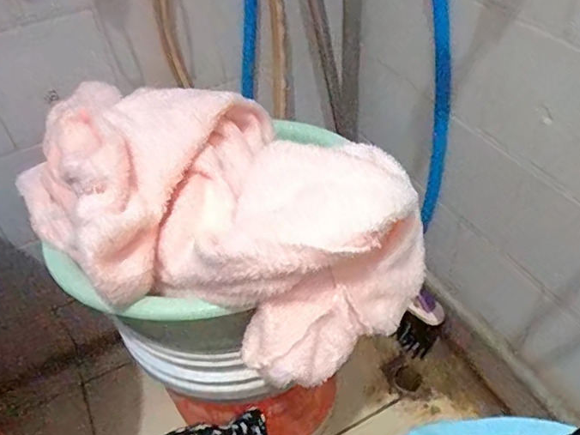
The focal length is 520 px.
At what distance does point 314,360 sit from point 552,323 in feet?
1.274

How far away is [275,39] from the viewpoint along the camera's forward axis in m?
0.724

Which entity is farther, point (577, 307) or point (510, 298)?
point (510, 298)

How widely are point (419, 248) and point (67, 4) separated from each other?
0.467 m

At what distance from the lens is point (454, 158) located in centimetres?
70.3

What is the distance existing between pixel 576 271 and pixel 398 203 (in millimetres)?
325

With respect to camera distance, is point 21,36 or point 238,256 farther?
point 21,36

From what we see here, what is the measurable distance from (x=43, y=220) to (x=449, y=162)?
507 mm

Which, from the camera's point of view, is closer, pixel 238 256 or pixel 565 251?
pixel 238 256

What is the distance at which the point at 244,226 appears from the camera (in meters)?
0.394

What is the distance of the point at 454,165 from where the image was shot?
2.323 ft

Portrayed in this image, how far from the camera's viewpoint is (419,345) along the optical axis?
92.5 cm

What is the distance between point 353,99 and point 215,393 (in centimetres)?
46.8

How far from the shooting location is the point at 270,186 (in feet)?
1.324

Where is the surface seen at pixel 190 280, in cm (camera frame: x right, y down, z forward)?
(-8.0, 5.1, 42.2)

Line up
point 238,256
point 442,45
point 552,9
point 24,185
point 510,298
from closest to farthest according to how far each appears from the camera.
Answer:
point 238,256, point 552,9, point 24,185, point 442,45, point 510,298

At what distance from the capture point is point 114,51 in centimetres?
65.4

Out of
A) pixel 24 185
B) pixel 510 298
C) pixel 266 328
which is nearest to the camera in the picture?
pixel 266 328

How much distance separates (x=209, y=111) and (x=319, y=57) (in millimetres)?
311

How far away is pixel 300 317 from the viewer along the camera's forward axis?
410 millimetres

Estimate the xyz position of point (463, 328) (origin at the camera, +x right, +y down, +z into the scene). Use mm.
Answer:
(278, 177, 838)

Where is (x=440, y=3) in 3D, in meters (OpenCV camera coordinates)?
(0.172, -0.244, 0.596)

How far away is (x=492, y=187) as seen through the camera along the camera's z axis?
26.43 inches
